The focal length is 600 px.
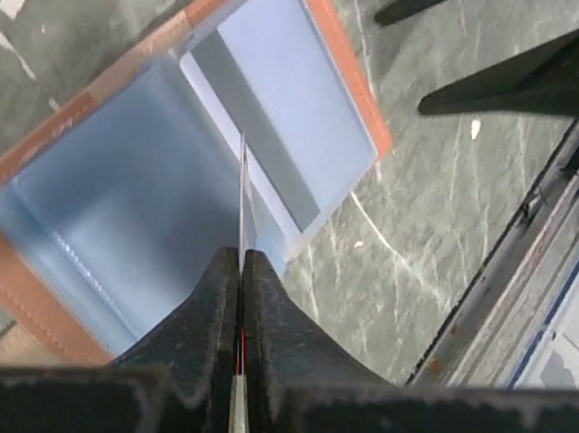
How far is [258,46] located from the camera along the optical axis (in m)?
0.204

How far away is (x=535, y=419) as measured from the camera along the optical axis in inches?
1.33

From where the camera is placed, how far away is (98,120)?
0.556 ft

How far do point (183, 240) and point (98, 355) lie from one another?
45mm

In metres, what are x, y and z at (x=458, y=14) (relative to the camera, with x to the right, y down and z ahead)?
(0.084, -0.101, 0.300)

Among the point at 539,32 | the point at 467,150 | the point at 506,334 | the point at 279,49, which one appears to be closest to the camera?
the point at 279,49

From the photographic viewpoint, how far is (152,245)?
189 mm

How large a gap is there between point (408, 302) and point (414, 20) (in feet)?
0.453

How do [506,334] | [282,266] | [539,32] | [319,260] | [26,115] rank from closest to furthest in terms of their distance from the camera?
1. [26,115]
2. [282,266]
3. [319,260]
4. [539,32]
5. [506,334]

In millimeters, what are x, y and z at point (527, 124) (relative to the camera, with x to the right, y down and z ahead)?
(142, -55, 365)

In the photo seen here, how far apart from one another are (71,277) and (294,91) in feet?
0.338

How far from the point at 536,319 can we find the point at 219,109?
0.305 metres

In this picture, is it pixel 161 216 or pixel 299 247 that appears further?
pixel 299 247

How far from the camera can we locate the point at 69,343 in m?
0.182

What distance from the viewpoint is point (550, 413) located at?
34mm

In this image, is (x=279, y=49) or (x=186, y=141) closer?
(x=186, y=141)

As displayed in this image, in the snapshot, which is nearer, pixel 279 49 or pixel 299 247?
pixel 279 49

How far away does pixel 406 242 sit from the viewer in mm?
301

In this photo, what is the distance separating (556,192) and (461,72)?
143 millimetres

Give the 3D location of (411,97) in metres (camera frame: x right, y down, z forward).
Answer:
(0.057, -0.057, 0.285)

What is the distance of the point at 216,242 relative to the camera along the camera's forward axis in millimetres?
205

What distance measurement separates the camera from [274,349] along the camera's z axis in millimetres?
85
